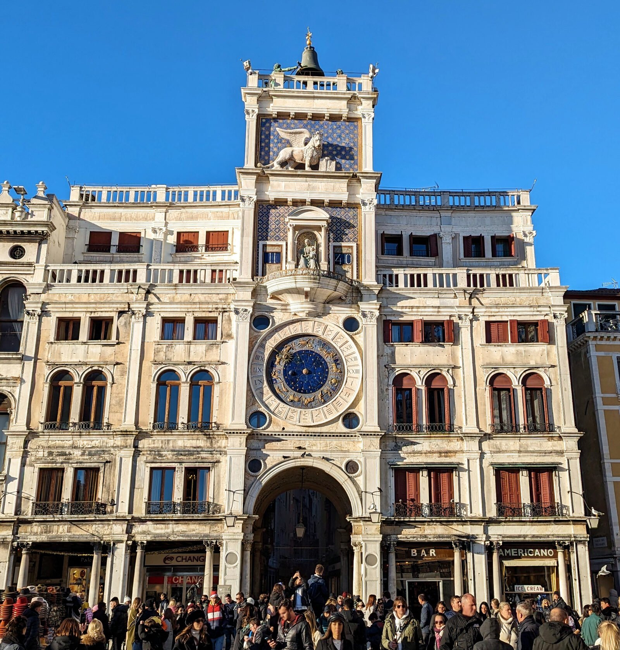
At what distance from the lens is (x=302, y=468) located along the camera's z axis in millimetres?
39562

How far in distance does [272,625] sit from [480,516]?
2096cm

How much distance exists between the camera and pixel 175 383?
132 feet

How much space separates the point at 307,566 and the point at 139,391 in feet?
122

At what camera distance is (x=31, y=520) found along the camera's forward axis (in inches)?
1483

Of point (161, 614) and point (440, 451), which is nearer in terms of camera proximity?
point (161, 614)

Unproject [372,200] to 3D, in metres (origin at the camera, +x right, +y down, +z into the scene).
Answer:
(3.42, -6.78, 43.19)

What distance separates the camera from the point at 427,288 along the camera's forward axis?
41.7 metres

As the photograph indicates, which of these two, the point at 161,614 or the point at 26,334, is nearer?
the point at 161,614

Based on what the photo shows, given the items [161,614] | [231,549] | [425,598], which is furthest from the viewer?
[231,549]

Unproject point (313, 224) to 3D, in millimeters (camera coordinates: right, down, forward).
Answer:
(177, -5391, 42688)

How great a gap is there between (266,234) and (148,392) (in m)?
10.5

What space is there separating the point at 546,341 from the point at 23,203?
29.3 m

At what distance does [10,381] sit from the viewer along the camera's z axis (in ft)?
133

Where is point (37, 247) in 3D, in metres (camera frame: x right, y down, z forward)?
(-14.70, -4.20, 42.91)

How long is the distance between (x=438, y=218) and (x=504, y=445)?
15340mm

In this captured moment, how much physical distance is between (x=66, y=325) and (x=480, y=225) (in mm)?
24710

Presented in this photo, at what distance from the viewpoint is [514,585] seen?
1487 inches

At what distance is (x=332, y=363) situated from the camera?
40.6m

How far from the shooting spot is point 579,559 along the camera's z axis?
3738cm

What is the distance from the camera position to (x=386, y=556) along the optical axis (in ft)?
124

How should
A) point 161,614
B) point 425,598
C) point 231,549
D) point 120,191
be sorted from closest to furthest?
point 425,598 < point 161,614 < point 231,549 < point 120,191

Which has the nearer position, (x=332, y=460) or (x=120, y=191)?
(x=332, y=460)
